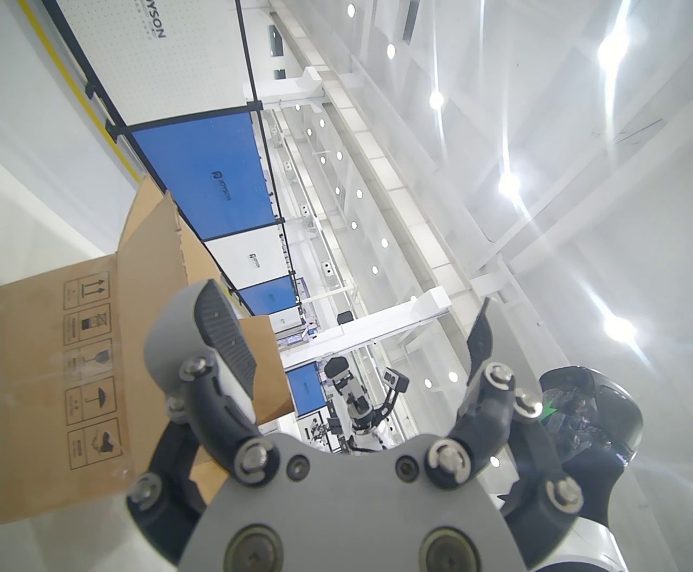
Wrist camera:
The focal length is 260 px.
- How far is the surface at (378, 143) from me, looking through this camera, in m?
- About 5.93 meters from the camera.
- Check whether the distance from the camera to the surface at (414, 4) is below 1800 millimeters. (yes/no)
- no
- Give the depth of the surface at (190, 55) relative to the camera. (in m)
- Maybe 1.65 meters.
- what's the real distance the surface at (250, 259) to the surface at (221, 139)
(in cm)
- Just about 177 centimeters.
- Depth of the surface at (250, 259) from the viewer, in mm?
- Approximately 3667 millimeters.
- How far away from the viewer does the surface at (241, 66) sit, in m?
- I'd estimate 1.81 meters.
